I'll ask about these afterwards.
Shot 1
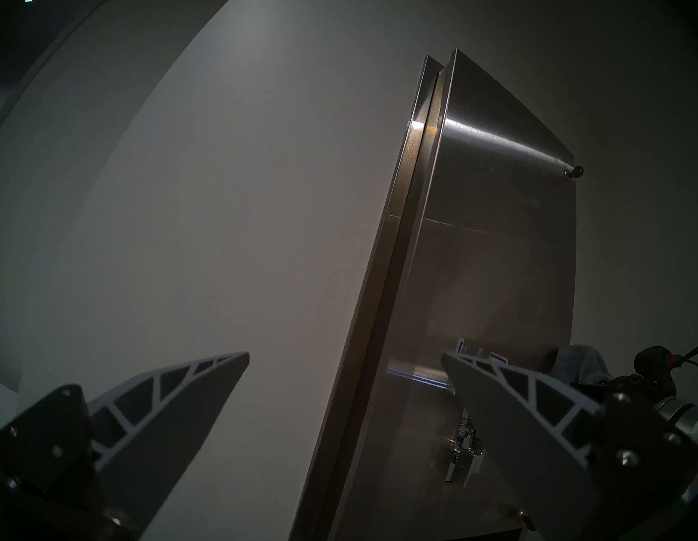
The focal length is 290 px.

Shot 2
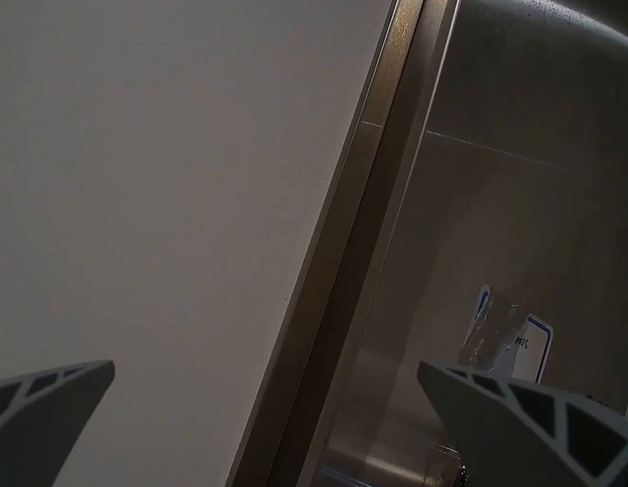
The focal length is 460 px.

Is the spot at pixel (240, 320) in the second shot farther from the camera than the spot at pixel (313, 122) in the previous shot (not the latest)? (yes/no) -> no
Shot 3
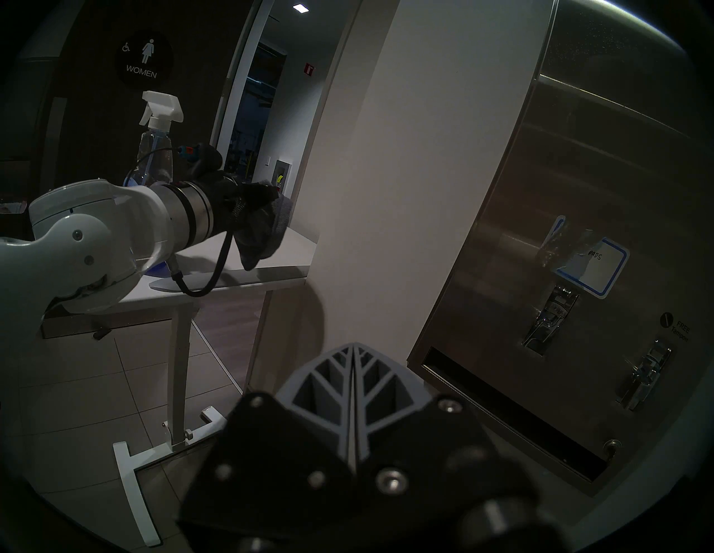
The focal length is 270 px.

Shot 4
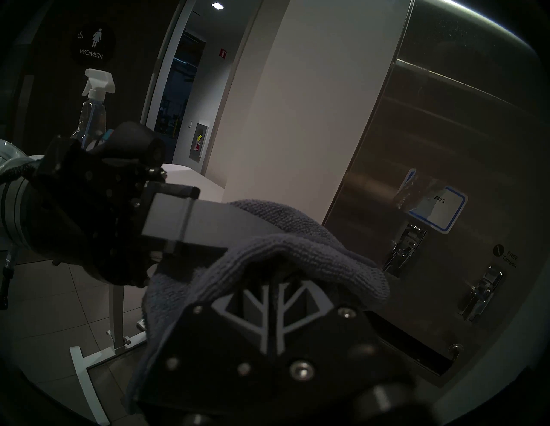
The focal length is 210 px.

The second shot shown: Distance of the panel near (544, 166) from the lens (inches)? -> 13.4 inches
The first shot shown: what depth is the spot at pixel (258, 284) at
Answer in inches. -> 10.9 inches
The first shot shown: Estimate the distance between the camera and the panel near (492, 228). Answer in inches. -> 13.6 inches
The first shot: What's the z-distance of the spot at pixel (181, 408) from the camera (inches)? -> 2.8 inches
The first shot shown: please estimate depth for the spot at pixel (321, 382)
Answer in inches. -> 11.3 inches
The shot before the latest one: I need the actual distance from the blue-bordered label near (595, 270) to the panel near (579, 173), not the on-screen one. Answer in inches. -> 4.1 inches
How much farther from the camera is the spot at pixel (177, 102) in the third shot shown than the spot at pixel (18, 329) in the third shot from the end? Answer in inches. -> 4.9 inches
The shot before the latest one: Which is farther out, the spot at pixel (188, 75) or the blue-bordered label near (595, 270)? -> the spot at pixel (188, 75)
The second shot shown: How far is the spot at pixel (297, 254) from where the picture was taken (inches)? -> 11.7 inches
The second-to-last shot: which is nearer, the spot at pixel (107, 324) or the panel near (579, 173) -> the panel near (579, 173)
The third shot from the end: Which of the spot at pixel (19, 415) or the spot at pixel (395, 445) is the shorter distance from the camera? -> the spot at pixel (19, 415)
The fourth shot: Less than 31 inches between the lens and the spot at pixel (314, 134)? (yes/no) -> yes
